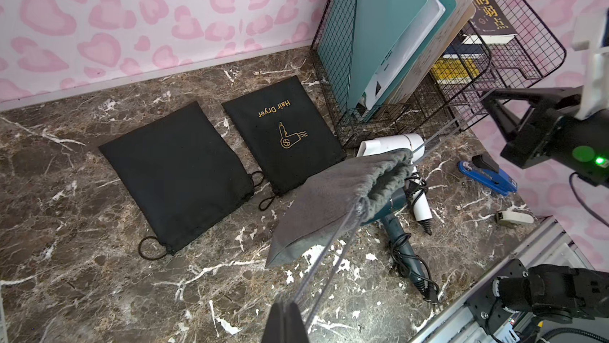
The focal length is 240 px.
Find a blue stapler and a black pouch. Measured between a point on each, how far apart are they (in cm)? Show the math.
Blue stapler: at (482, 169), depth ~ 63.3 cm
Black pouch: at (292, 143), depth ~ 57.3 cm
Offset in the image plane ~ 50.4 cm
Depth offset = 63.3 - 57.3 = 6.0 cm
Distance = sqrt(offset in the image plane**2 + depth offset**2) = sqrt(50.4**2 + 6.0**2) = 50.8 cm
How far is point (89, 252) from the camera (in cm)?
41.1
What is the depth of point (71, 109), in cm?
49.3
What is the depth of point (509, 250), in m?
0.606
